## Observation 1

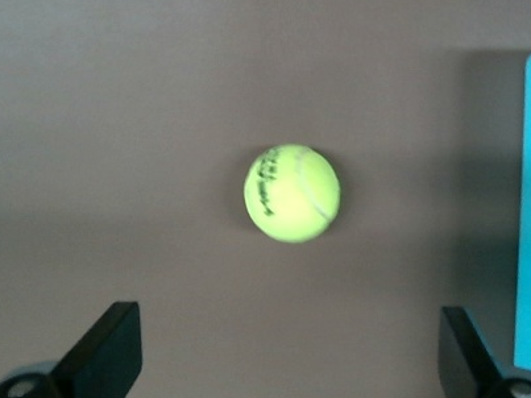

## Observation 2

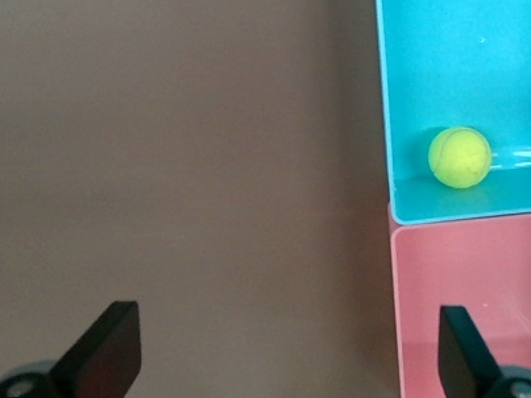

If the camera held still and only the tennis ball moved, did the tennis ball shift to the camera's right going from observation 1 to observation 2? yes
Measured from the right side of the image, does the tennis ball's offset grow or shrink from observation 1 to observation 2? shrink
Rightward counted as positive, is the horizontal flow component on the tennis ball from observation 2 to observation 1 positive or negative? negative
